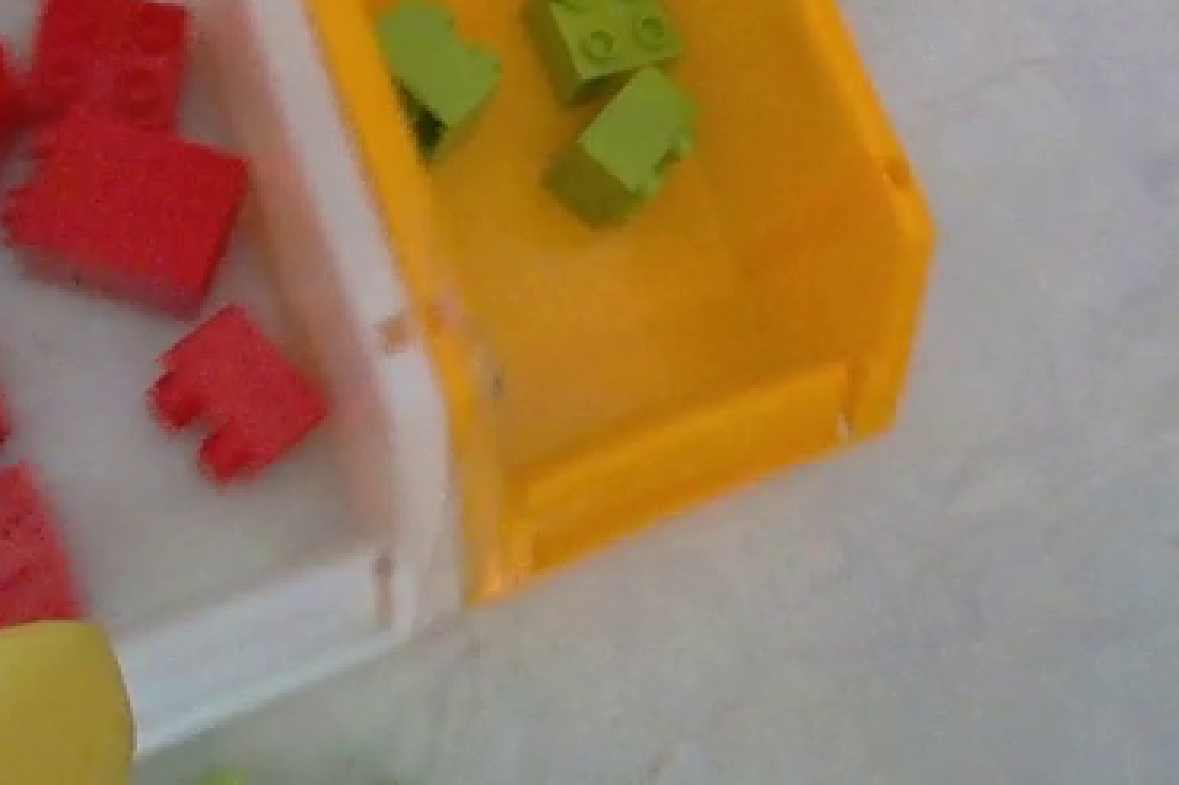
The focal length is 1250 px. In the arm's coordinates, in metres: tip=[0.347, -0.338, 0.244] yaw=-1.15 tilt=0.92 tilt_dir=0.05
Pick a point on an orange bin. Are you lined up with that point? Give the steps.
Orange bin: at (821, 100)
Spot straight below the gripper: (319, 706)
Gap right in the image ≈ 0.091 m
Gap up in the image ≈ 0.136 m
Image right, in the arm's axes = (cos(yaw), sin(yaw)) = (cos(-1.15), sin(-1.15)) = (0.408, -0.913)
Image up, in the arm's axes = (-sin(yaw), cos(yaw)) = (0.913, 0.408)
Move = gap right × image right + gap up × image up = 0.091 × (0.408, -0.913) + 0.136 × (0.913, 0.408) = (0.161, -0.028) m
Goal = tip + move = (0.347, -0.338) + (0.161, -0.028) = (0.508, -0.366) m
Distance to move = √(0.161² + (-0.028)²) = 0.163 m
Lined up (within 0.02 m)? 0.163 ≥ 0.02, so no
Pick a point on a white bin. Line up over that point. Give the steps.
White bin: at (344, 290)
Spot straight below the gripper: (319, 706)
Gap right in the image ≈ -0.014 m
Gap up in the image ≈ 0.073 m
Image right, in the arm's axes = (cos(yaw), sin(yaw)) = (cos(-1.15), sin(-1.15)) = (0.408, -0.913)
Image up, in the arm's axes = (-sin(yaw), cos(yaw)) = (0.913, 0.408)
Move = gap right × image right + gap up × image up = -0.014 × (0.408, -0.913) + 0.073 × (0.913, 0.408) = (0.061, 0.043) m
Goal = tip + move = (0.347, -0.338) + (0.061, 0.043) = (0.408, -0.295) m
Distance to move = √(0.061² + 0.043²) = 0.075 m
Lined up already (within 0.02 m)? 0.075 ≥ 0.02, so no
